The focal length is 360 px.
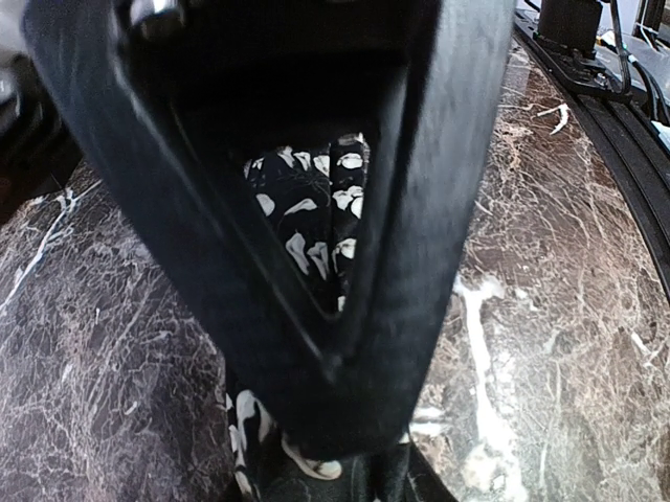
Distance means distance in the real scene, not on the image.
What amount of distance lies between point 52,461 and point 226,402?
0.080 metres

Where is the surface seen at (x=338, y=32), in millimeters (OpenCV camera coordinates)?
(2, -27, 38)

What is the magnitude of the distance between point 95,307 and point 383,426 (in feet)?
0.477

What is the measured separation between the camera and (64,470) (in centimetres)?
9.2

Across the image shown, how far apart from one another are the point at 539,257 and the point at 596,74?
0.237m

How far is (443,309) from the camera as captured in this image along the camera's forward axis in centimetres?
4.3

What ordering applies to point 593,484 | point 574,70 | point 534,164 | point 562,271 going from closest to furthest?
point 593,484
point 562,271
point 534,164
point 574,70

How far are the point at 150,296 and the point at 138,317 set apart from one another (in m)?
0.011

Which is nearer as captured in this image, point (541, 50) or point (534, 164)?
point (534, 164)

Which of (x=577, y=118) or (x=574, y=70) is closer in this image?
(x=577, y=118)

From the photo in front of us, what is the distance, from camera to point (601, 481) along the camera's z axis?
0.244ft

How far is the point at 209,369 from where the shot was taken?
0.117 metres

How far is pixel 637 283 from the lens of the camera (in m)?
0.116

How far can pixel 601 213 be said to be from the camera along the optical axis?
0.142m

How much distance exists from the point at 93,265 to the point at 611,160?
0.987ft

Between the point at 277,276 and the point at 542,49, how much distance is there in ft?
1.191

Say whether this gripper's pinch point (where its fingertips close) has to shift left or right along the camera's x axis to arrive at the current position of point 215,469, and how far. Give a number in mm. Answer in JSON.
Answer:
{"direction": "left", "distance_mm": 37}

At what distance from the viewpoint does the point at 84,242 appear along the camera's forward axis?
6.60 inches

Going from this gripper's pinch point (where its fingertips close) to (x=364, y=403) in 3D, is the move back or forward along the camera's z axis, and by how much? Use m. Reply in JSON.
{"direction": "back", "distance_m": 0.047}

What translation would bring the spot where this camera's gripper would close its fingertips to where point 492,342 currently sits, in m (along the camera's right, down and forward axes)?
(0.055, -0.023, 0.020)

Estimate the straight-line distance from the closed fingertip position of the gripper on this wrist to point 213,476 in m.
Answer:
0.041

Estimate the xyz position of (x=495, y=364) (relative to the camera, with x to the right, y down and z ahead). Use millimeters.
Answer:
(57, 38, 108)

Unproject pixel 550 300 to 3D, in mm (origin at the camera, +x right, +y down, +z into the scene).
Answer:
(86, 18, 119)

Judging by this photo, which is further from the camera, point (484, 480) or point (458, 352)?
point (458, 352)

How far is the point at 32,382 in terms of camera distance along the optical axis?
116 mm

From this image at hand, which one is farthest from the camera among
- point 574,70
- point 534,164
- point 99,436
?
point 574,70

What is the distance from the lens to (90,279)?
0.492 ft
